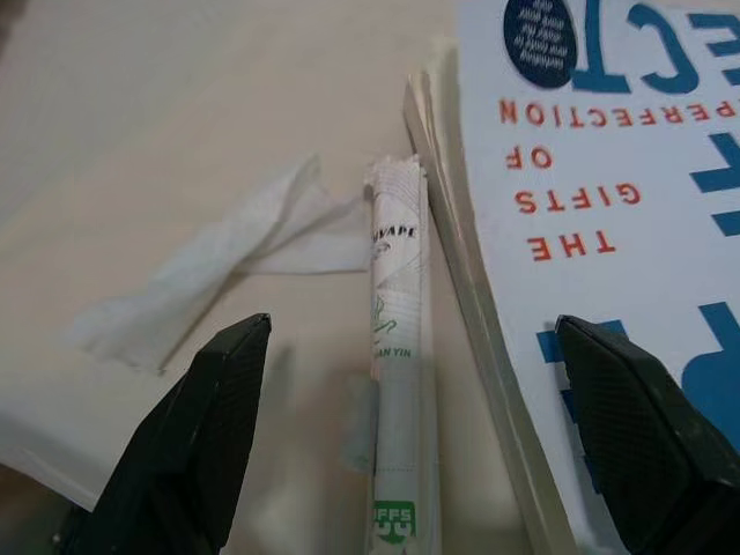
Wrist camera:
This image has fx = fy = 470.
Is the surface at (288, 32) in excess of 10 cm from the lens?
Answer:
Yep.
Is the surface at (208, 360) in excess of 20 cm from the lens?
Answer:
Nope.
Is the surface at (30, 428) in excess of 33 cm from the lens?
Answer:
Nope.
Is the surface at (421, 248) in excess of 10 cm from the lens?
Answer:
Yep.
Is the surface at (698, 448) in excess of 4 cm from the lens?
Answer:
Yep.
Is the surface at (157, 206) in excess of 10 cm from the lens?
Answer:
Yep.
